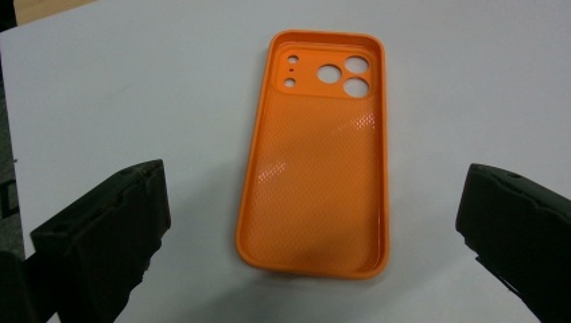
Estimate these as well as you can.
Give your best guess for how wide the case @ (317, 155) is. (Unit: inches) Just the number.
3.0
